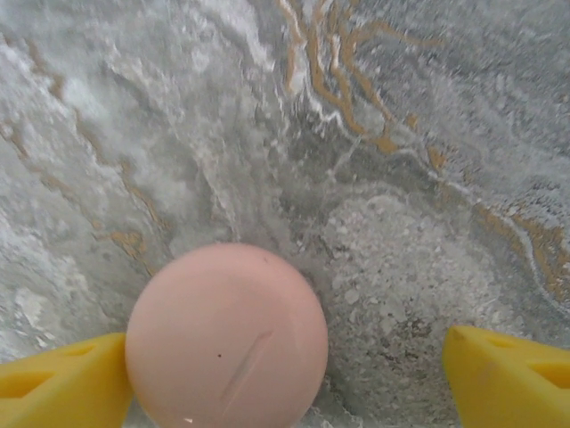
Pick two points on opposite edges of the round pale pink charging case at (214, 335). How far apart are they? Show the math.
Actual size ≈ 4.7 cm
Edges: (126, 335), (327, 335)
Apparent size = 327 - 126 = 201 px
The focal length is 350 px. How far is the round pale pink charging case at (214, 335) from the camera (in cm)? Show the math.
Distance from the camera = focal length × actual size / apparent size = 350 × 4.7 / 201 = 8.2 cm
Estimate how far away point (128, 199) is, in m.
0.101
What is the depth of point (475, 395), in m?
0.079
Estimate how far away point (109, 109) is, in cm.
10.2
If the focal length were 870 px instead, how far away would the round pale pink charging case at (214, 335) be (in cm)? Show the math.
Distance from the camera = focal length × actual size / apparent size = 870 × 4.7 / 201 = 20.3 cm
